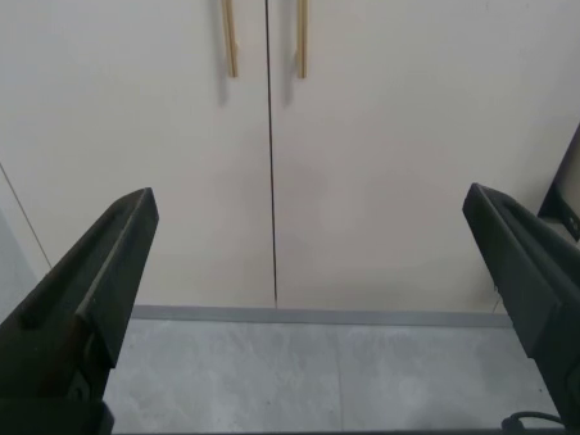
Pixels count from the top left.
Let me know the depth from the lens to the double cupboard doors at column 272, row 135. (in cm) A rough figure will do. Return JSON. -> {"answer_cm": 55}
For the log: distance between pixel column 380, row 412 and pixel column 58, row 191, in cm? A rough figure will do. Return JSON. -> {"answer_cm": 63}
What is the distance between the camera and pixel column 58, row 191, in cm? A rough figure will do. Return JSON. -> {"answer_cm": 61}
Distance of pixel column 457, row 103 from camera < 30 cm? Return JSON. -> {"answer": false}
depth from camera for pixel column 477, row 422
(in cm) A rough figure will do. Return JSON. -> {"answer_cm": 72}
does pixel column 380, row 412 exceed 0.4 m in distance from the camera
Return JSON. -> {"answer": true}
